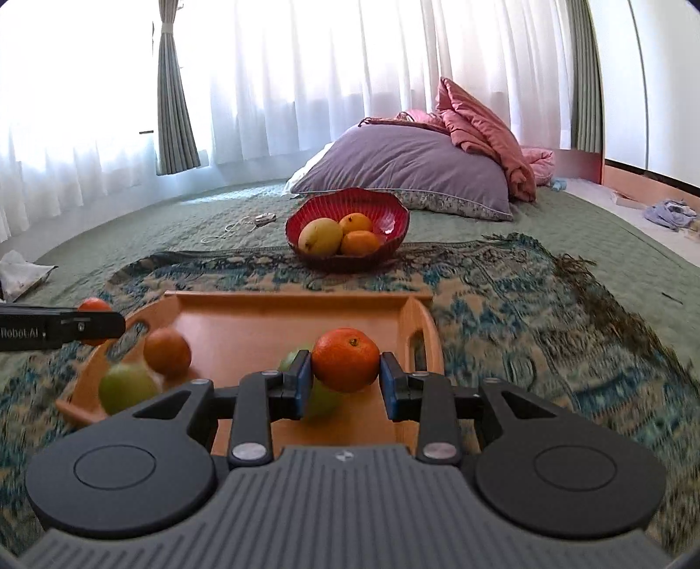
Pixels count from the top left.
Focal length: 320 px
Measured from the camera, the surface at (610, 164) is 1.105 m away.
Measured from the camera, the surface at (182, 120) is 1.439 m away.
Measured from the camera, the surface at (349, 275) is 0.504 m away.
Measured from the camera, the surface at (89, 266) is 0.695 m away.
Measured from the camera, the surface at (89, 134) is 1.015 m away.
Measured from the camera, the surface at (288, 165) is 1.639 m away.
